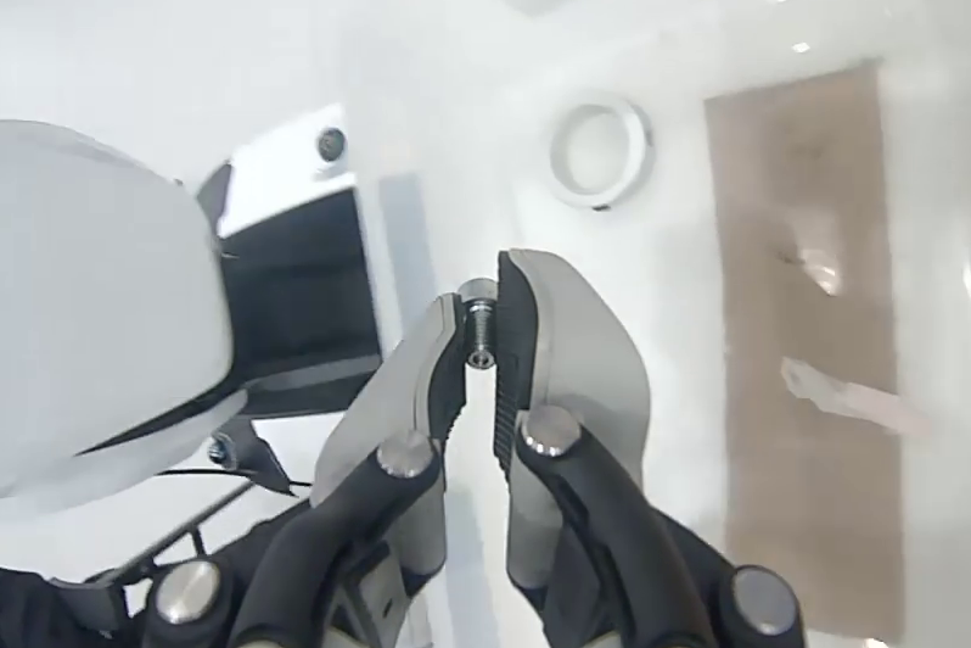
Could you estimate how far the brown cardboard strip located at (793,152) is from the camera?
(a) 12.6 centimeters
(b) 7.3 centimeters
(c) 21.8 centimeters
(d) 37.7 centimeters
c
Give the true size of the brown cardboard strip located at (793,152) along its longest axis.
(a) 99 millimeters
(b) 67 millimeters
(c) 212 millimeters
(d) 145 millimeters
c
